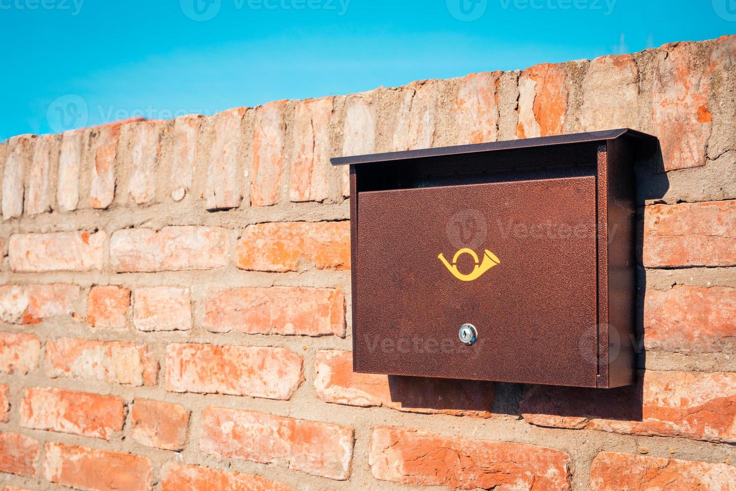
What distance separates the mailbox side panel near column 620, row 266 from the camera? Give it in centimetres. 129.8cm.
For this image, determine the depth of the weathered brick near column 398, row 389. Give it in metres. 1.484m.
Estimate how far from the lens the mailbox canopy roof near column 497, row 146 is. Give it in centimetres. 130.7cm.
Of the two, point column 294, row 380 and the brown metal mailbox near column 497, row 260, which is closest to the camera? The brown metal mailbox near column 497, row 260.
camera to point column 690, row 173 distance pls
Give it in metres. 1.318m.
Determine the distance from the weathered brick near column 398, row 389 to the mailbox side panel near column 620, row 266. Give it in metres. 0.363m.
